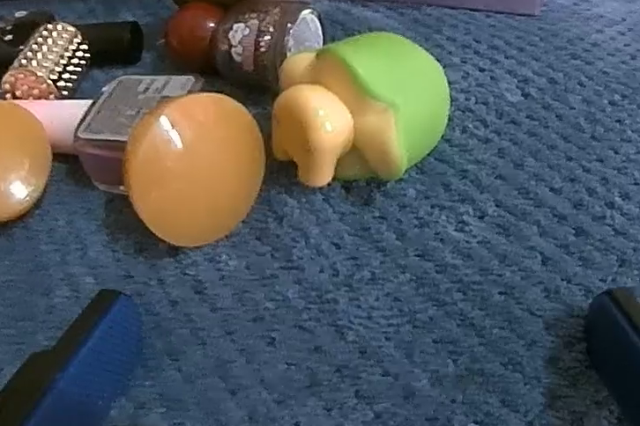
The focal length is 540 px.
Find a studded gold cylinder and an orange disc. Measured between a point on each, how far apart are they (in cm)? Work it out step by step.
Studded gold cylinder: at (48, 66), depth ≈ 16.2 cm
Orange disc: at (195, 157), depth ≈ 12.0 cm
Gap in the image plane ≈ 7.5 cm
Depth gap = 16.2 − 12.0 = 4.2 cm
Total distance = √(gap in the image plane² + depth gap²) = √(7.5² + 4.2²) = 8.6 cm
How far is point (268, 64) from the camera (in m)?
0.161
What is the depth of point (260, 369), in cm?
10.5
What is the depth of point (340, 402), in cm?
9.9
